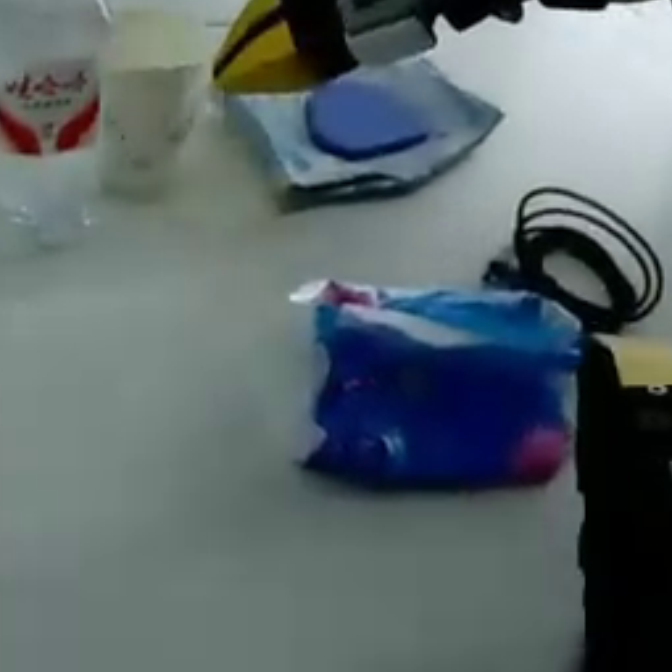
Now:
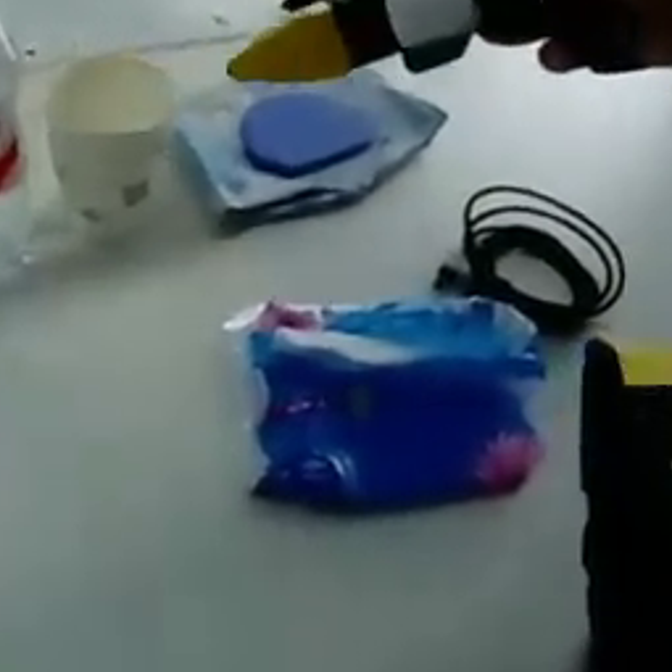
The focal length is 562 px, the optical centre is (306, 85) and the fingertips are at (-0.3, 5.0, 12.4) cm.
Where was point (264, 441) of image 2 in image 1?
[320, 414]
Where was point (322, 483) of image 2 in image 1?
[371, 460]
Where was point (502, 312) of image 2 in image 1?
[548, 307]
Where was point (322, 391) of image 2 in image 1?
[372, 370]
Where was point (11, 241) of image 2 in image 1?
[78, 200]
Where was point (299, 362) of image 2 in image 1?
[363, 338]
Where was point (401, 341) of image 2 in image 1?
[457, 326]
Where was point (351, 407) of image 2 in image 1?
[403, 387]
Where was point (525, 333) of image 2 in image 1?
[572, 329]
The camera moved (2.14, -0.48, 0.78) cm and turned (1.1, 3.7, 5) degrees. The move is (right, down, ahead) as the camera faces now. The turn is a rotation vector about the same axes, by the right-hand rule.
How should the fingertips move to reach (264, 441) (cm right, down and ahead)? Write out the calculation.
Match in image 1: (320, 414)
Lens distortion: too large to triangulate
Estimated depth ≈ 19.7 cm
Right of the camera ≈ -1.7 cm
Down from the camera ≈ 14.6 cm
Offset = (right, down, depth) - fingertips = (-1.7, 14.6, 19.7) - (-0.3, 5.0, 12.4) = (-1.4, 9.6, 7.3) cm
Is that point where the fingertips would close? no
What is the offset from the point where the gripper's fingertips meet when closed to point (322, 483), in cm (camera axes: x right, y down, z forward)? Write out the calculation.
Match in image 1: (371, 460)
Lens distortion: too large to triangulate
Estimated depth ≈ 18.0 cm
Right of the camera ≈ 0.6 cm
Down from the camera ≈ 15.6 cm
Offset = (right, down, depth) - fingertips = (0.6, 15.6, 18.0) - (-0.3, 5.0, 12.4) = (0.9, 10.6, 5.6) cm
Is that point where the fingertips would close? no
